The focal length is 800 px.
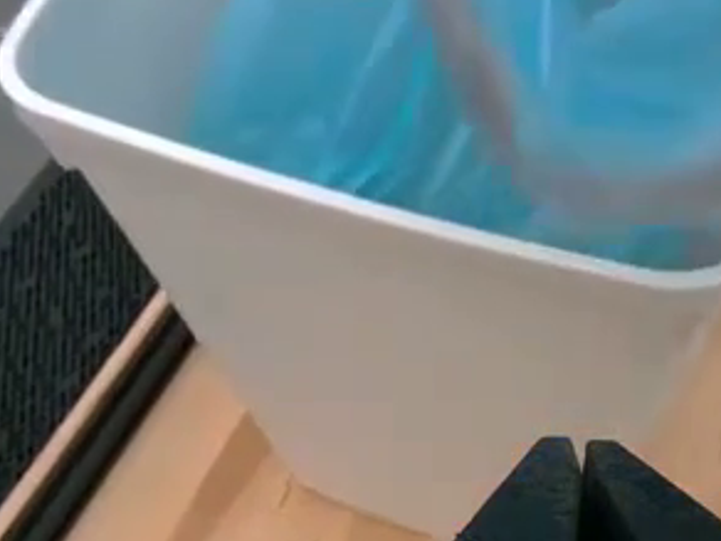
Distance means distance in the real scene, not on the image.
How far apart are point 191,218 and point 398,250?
0.224 feet

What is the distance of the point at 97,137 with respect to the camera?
222 millimetres

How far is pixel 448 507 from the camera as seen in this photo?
1.231 ft

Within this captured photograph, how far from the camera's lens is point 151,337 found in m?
0.518

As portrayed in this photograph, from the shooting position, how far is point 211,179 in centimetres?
21.2

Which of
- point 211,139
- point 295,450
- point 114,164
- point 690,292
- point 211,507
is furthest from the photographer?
point 211,507

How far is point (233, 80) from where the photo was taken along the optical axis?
0.300 metres

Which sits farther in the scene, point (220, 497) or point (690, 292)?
point (220, 497)

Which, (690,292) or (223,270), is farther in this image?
(223,270)

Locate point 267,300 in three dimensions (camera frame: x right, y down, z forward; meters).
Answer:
(-0.029, 0.010, 0.270)

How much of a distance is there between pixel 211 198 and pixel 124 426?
30.3 cm

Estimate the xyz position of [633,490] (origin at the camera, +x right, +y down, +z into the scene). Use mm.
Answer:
(29, 24, 82)

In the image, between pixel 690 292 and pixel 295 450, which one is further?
pixel 295 450

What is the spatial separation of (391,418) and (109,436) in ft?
0.759

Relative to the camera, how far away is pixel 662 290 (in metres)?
0.172

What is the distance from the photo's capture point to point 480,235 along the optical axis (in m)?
0.184

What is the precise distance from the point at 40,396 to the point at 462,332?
674 mm

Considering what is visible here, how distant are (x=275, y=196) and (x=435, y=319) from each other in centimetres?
5.8

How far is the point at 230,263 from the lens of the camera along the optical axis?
0.257 m

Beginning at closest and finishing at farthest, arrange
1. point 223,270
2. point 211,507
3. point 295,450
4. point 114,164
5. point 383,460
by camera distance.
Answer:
point 114,164 < point 223,270 < point 383,460 < point 295,450 < point 211,507

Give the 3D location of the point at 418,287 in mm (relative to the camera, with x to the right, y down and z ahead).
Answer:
(16, 5, 217)

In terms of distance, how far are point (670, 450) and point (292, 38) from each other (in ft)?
1.020

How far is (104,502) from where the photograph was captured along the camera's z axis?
0.471 meters
